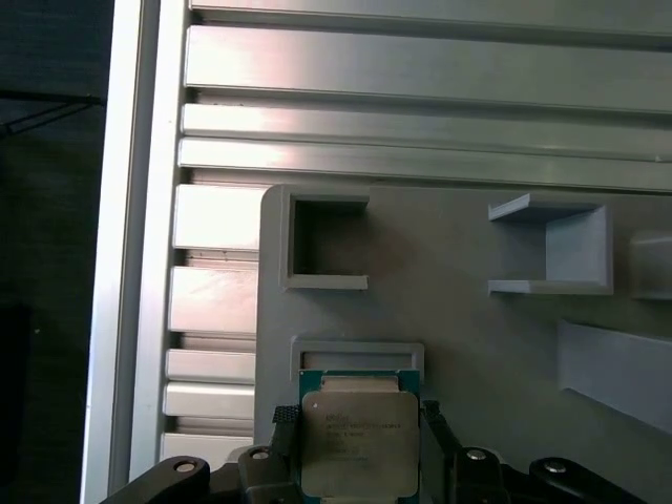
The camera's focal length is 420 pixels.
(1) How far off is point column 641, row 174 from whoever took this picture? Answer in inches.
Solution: From the lens, point column 641, row 174 is about 8.1 inches away.
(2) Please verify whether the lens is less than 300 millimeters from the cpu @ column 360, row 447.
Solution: yes
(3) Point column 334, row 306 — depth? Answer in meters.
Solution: The z-distance from the camera to point column 334, row 306 is 0.193 meters.
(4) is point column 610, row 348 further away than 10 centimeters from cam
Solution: yes
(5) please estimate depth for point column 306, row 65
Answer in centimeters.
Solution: From where the picture was taken, point column 306, row 65 is about 20.6 centimeters away.
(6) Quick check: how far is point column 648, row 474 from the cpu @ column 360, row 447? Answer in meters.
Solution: In the real scene, point column 648, row 474 and the cpu @ column 360, row 447 are separated by 0.148 meters, point to point.
